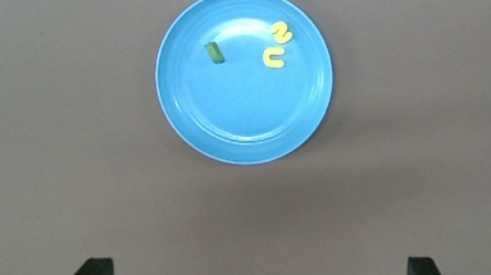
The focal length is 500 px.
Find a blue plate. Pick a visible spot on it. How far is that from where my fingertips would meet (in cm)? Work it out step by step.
Where the fingertips would meet: pixel (262, 268), depth ~ 16.4 cm
Blue plate: pixel (245, 110), depth ~ 57.3 cm
Forward = object depth - fingertip depth = 57.3 - 16.4 = 40.9 cm
Right of the fingertips ~ -4.5 cm
Down from the fingertips ~ -2.8 cm
Distance = sqrt(forward**2 + right**2 + down**2) = sqrt(40.9**2 + (-4.5)**2 + (-2.8)**2) = 41.2 cm
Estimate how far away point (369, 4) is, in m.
0.561
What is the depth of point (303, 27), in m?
0.552
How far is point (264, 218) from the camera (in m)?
0.598
